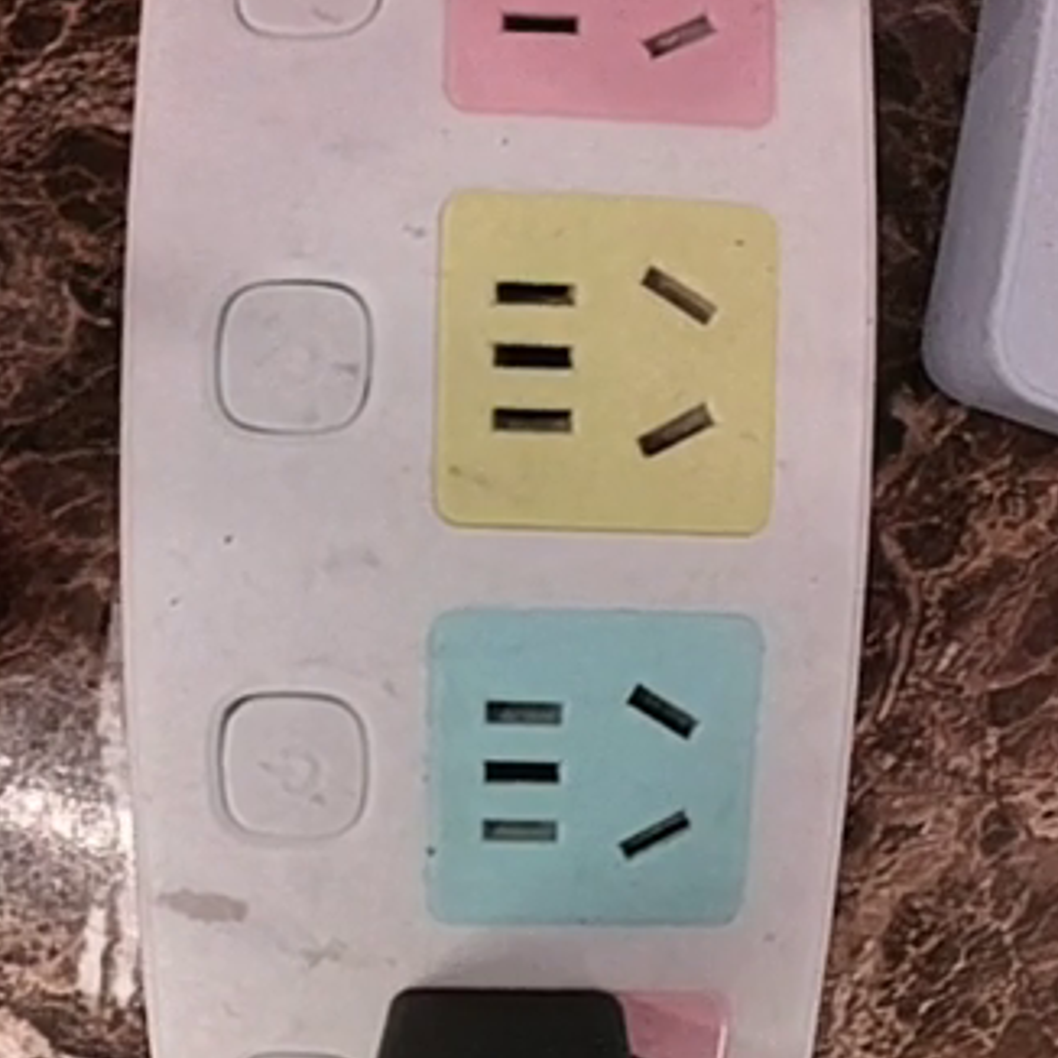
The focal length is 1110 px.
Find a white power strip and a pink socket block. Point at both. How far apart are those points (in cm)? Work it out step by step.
White power strip: at (504, 264), depth: about 10.5 cm
Pink socket block: at (598, 4), depth: about 10.0 cm
Gap in the image plane: about 2.9 cm
Depth gap = 10.5 - 10.0 = 0.5 cm
Distance = sqrt(gap in the image plane^2 + depth gap^2) = sqrt(2.9^2 + 0.5^2) = 2.9 cm
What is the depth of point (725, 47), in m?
0.100
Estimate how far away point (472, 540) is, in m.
0.110
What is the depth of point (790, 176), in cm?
10.3
